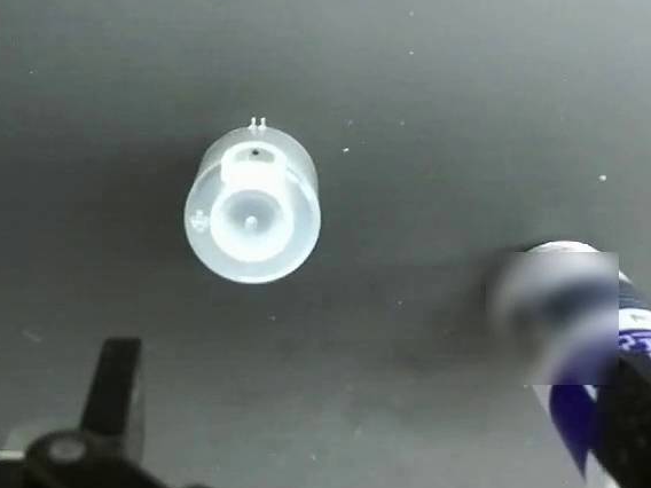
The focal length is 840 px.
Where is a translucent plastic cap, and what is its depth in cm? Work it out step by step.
Pixel: (255, 187)
Opposite edges: (195, 181), (317, 229)
Size in the image = √((317 - 195)² + (229 - 181)²) = 131 px
Actual size ≈ 5.7 cm
Distance = focal length · actual size / size in the image = 840 · 5.7 / 131 = 36.5 cm
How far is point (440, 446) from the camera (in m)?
0.466
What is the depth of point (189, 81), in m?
0.396
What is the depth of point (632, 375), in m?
0.149
